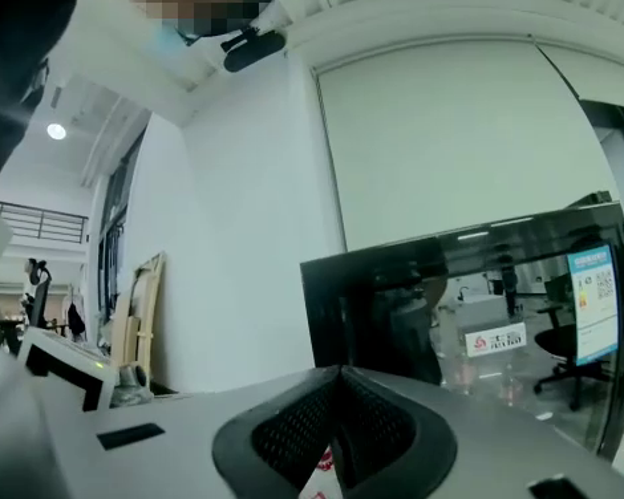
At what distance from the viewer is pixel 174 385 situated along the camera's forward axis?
124.6cm

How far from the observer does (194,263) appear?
124.5 cm

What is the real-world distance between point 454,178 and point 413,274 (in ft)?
3.031

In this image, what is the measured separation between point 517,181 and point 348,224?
0.877m

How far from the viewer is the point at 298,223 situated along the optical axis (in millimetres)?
945

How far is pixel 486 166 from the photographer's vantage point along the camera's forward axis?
0.726 meters

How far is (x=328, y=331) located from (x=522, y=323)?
0.190 meters

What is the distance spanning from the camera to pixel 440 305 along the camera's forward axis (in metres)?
0.155

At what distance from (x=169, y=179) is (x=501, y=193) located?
92.05 inches

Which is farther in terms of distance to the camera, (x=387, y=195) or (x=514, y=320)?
(x=387, y=195)

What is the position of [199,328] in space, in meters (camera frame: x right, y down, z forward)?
(-0.724, 0.479, 1.154)

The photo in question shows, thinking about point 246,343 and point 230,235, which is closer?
point 246,343

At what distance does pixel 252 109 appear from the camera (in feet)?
4.123

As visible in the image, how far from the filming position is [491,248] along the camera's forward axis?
0.139 m

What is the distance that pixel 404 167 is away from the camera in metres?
0.908

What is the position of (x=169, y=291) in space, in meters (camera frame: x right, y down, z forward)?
(-1.076, 0.285, 1.353)

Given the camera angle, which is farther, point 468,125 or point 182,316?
point 182,316

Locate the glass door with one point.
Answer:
(490, 308)
